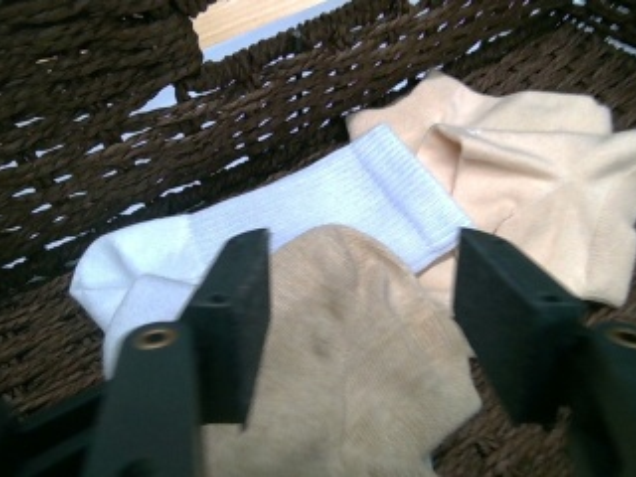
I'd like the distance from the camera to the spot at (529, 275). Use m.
0.080

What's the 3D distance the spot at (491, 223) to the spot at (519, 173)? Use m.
0.025

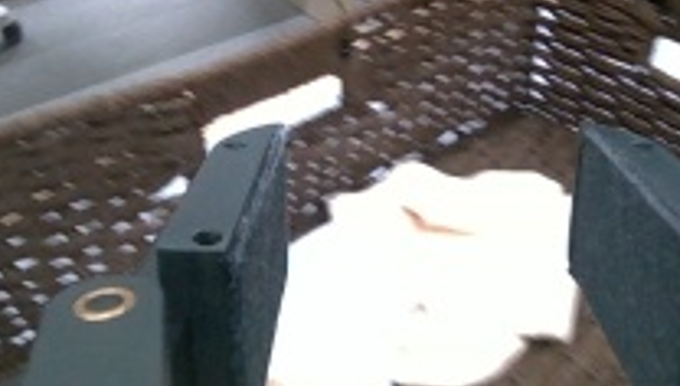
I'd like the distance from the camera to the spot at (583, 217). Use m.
0.105

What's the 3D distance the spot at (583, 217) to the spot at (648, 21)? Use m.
0.305

